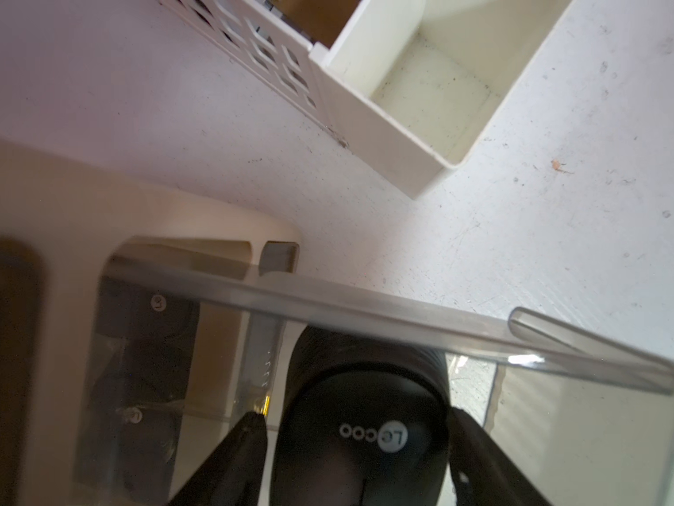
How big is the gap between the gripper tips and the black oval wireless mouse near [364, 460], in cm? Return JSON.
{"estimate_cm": 1.1}
